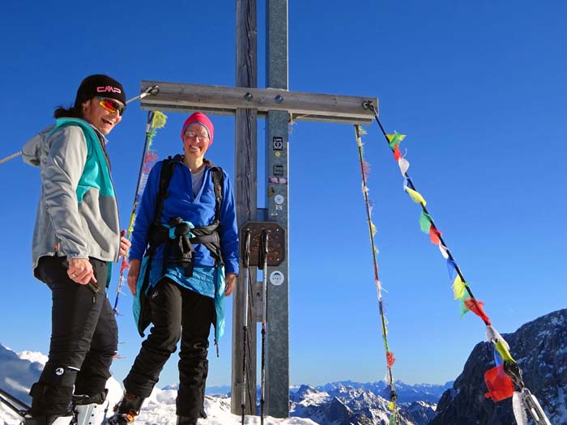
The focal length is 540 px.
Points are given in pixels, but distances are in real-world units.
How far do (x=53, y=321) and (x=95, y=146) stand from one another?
86cm

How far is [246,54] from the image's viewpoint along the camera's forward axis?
5969mm

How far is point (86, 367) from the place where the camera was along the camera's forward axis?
2.67m

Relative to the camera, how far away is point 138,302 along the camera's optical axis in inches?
140

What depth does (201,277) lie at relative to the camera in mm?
3492

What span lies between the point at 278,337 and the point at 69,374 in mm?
3194

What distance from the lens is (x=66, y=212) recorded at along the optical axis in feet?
7.83

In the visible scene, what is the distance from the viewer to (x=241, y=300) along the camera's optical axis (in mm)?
5422

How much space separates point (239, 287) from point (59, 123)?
3143 mm

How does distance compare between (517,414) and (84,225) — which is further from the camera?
(517,414)

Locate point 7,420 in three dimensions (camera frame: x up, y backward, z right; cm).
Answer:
(-176, -457, -233)

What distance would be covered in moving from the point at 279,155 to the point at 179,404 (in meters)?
3.07

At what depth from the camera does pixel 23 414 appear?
2373 millimetres

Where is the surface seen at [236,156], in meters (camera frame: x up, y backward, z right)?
(0.59, -5.74, -0.49)

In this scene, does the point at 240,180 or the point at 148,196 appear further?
the point at 240,180

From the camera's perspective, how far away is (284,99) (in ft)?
19.0

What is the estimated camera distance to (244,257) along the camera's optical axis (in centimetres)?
542

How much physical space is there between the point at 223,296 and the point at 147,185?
0.93 meters

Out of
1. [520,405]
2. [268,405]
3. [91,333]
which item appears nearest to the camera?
[91,333]

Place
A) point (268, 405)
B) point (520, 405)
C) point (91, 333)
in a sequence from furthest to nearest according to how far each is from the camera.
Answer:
point (268, 405) > point (520, 405) > point (91, 333)

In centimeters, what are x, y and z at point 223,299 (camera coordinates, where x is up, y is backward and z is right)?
(-58, -359, -40)

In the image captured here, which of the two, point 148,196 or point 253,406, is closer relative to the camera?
point 148,196

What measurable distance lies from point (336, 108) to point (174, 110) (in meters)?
1.74
